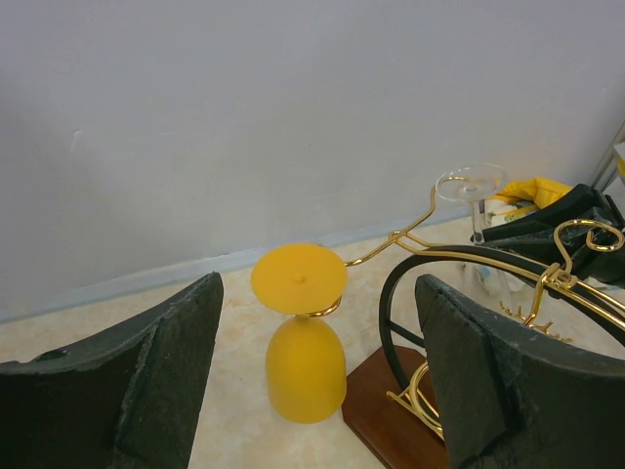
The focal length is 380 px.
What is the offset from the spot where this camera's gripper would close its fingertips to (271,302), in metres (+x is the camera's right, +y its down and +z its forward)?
(-0.034, 0.030, 0.131)

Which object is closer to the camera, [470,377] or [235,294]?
[470,377]

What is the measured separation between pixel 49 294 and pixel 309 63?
1.686ft

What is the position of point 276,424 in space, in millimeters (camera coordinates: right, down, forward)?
(-49, 226, 453)

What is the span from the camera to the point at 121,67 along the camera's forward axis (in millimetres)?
413

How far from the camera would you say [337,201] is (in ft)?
2.139

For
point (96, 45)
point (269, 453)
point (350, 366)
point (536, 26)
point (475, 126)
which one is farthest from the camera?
point (475, 126)

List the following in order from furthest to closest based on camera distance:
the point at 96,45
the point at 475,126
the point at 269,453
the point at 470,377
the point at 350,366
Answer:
the point at 475,126
the point at 350,366
the point at 269,453
the point at 96,45
the point at 470,377

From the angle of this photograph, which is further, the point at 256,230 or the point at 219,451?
the point at 256,230

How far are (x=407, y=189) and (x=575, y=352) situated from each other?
0.626 metres

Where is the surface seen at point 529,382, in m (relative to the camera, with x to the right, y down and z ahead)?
(0.038, 0.027, 0.068)

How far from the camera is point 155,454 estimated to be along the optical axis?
91 mm

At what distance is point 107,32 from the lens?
38.8 cm

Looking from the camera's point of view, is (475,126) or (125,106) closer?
(125,106)

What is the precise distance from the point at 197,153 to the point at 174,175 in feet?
0.149

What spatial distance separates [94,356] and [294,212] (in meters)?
0.566

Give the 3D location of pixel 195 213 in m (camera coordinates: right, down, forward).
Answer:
(-0.184, -0.032, 0.575)

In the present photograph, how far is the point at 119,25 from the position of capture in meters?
0.387

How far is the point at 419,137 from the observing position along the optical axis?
0.615 meters

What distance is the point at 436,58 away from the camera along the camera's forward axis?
1.735ft

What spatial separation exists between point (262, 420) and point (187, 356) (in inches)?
15.54

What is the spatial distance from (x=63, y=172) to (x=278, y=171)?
0.278 m

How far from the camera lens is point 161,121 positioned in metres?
0.467

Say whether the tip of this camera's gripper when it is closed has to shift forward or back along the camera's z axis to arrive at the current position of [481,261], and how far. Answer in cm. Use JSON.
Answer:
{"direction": "forward", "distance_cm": 13.0}

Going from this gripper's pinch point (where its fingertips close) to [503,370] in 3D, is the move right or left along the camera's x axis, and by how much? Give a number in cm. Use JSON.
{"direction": "right", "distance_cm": 3.8}

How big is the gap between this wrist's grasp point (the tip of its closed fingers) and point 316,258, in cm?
16.2

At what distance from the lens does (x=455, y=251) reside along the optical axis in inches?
11.78
